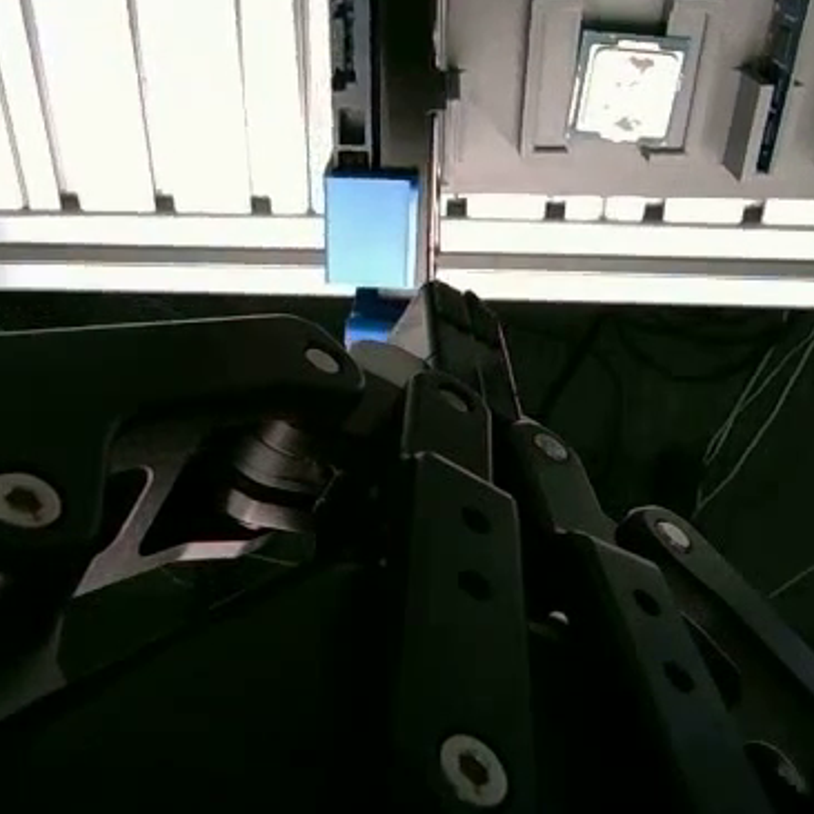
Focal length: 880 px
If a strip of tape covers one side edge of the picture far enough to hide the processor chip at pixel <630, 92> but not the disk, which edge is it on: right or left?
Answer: right
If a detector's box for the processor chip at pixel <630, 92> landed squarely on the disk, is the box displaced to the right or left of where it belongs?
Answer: left
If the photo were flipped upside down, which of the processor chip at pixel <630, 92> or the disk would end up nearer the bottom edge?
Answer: the processor chip
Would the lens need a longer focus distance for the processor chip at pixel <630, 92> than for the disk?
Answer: yes
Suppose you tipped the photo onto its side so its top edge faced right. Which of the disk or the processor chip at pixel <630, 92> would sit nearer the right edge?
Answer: the processor chip
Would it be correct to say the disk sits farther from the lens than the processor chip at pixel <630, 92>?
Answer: no
